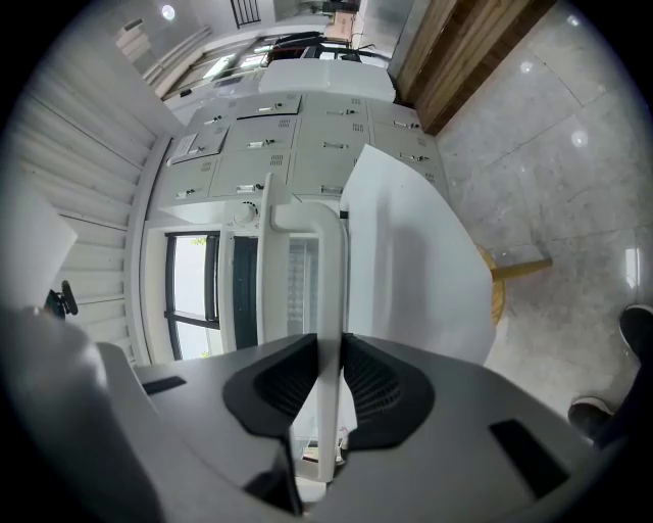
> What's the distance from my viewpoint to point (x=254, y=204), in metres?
Around 0.286 metres.
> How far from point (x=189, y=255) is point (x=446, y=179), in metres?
Around 2.439 metres.
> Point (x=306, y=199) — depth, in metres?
Around 0.708 metres.
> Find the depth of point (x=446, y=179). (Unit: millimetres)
Around 772 millimetres.
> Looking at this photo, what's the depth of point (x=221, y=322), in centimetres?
Around 27.3 centimetres.
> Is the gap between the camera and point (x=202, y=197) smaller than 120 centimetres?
Yes.
